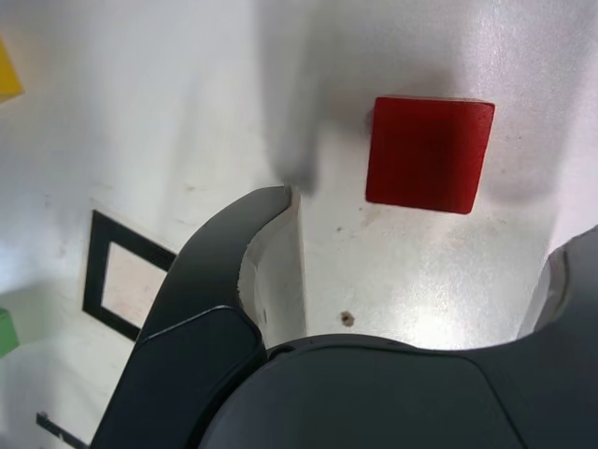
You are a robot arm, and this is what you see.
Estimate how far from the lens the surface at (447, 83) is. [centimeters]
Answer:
Approximately 15.9 cm.
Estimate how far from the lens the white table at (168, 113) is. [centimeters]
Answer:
Approximately 20.6 cm.
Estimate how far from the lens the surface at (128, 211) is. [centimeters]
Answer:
Approximately 24.0 cm.
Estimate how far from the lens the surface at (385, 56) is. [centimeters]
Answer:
Approximately 16.2 cm.
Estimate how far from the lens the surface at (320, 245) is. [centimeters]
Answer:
Approximately 20.4 cm.
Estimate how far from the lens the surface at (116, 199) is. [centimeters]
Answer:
Approximately 24.0 cm.
